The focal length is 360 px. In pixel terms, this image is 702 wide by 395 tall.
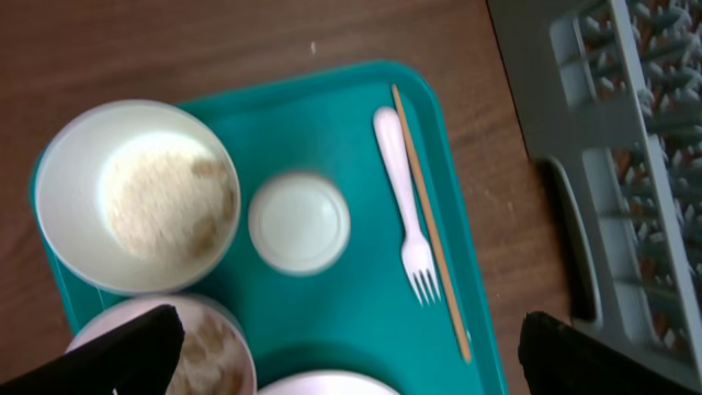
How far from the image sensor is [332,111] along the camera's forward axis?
28.3 centimetres

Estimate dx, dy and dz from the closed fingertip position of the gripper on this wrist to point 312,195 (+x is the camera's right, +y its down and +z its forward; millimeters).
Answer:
(-22, -35, 105)

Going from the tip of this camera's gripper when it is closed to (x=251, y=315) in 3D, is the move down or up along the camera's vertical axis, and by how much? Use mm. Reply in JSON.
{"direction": "down", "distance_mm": 59}

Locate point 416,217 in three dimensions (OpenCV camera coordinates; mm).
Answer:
(52, 16, 291)

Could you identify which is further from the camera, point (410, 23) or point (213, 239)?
point (410, 23)

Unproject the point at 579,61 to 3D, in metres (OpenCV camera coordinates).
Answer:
(0.157, -0.095, 0.244)

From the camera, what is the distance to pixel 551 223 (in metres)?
0.323

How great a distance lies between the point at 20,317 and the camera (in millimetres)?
257

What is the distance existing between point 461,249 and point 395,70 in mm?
154

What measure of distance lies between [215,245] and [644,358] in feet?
1.082

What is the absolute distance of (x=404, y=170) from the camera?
0.289 meters

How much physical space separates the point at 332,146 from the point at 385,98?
5.8cm

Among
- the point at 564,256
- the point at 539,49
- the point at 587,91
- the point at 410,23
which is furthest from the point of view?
the point at 564,256

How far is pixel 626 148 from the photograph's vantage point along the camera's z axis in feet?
0.783

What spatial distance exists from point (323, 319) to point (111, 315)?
14.7 cm

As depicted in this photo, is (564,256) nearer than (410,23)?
No

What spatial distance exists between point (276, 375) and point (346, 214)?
0.165 m

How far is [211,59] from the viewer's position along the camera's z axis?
27.2cm

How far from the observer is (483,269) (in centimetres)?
31.4

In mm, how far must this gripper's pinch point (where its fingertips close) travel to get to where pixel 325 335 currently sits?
212

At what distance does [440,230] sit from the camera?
0.303m

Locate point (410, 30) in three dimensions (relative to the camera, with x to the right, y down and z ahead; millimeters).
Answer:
(48, -139, 294)

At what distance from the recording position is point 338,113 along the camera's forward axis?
11.17 inches

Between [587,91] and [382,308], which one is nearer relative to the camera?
[587,91]

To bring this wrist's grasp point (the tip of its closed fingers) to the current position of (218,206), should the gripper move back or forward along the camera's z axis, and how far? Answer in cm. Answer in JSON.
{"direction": "forward", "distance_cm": 16.1}

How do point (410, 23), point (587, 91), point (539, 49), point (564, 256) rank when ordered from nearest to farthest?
point (587, 91)
point (539, 49)
point (410, 23)
point (564, 256)

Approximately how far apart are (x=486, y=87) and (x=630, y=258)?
0.173 metres
